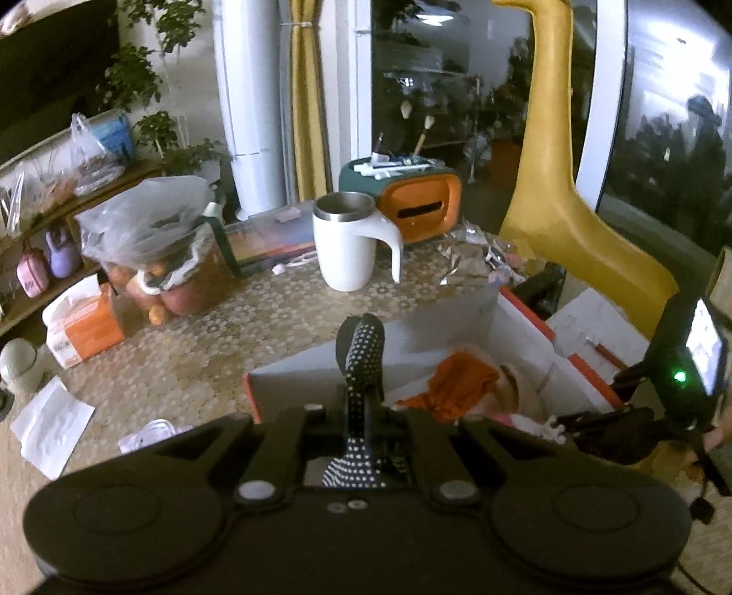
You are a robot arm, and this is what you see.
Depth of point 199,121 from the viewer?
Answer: Approximately 141.7 cm.
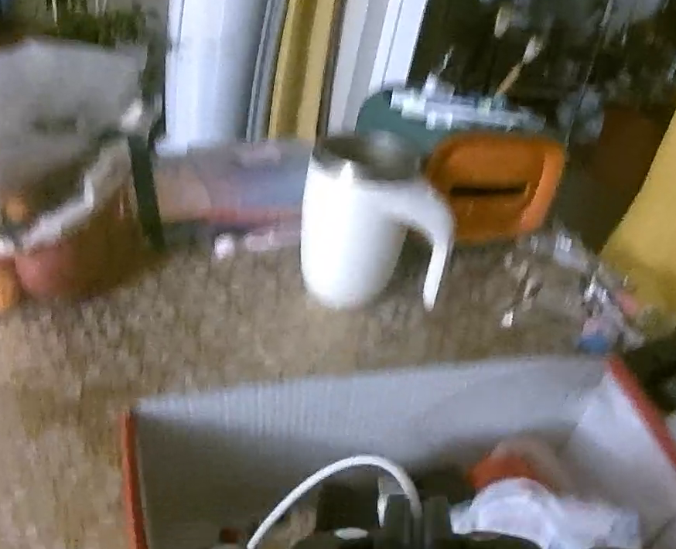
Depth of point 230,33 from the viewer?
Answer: Approximately 157.0 cm.
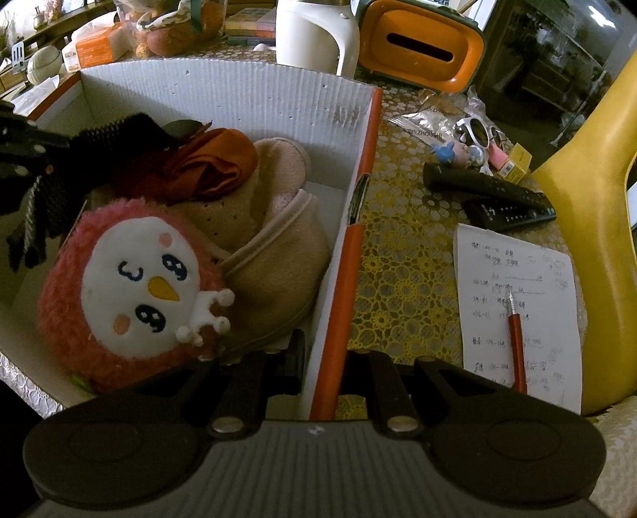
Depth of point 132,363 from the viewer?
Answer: Approximately 10.0 cm.
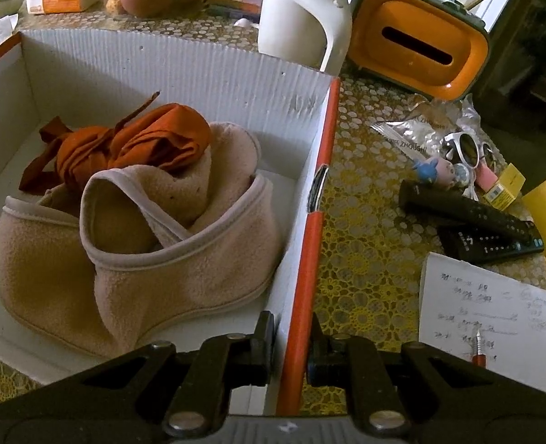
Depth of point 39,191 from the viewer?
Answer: Approximately 23.0 cm.
